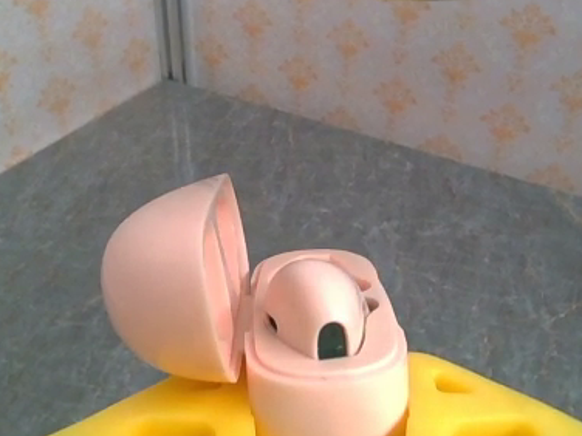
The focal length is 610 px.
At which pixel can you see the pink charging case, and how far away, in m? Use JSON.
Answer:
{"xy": [318, 395], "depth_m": 0.067}

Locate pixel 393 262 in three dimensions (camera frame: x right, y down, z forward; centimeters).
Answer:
(9.6, 4.1, 57.1)

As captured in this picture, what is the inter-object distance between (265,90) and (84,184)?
1.019 ft

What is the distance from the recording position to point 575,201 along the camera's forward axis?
0.65m

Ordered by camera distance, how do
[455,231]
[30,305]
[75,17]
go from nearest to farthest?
[30,305], [455,231], [75,17]

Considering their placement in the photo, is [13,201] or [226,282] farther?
[13,201]

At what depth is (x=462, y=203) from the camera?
25.50 inches

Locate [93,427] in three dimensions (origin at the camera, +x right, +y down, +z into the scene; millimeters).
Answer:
(-21, 23, 69)

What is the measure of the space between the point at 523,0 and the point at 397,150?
0.22 m

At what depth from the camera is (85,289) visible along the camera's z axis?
53.8cm

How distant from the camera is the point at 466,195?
0.66 m

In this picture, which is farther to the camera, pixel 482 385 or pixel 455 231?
pixel 455 231

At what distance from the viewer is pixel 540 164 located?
72.3 cm

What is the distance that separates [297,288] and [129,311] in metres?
0.02

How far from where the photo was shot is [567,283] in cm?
55.2

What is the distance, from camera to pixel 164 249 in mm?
70

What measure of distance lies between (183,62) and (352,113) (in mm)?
268

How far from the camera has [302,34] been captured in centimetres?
78.4
